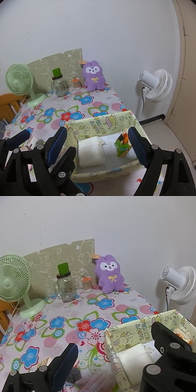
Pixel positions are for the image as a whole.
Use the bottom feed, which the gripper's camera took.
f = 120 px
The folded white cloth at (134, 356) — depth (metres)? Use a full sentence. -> The distance from the camera to the folded white cloth at (134, 356) is 0.225 metres.
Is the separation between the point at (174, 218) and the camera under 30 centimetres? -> no
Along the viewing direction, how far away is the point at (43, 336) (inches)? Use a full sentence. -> Seen from the camera, the point at (43, 336) lies at a depth of 15.1 inches.
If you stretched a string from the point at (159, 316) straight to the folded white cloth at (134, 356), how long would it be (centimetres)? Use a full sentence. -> Measured point to point, the point at (159, 316) and the folded white cloth at (134, 356) are 11.3 centimetres apart.
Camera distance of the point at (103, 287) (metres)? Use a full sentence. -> The camera is separated from the point at (103, 287) by 0.604 metres.
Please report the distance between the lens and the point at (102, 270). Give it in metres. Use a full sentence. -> In camera coordinates, the point at (102, 270) has a depth of 0.608 metres.
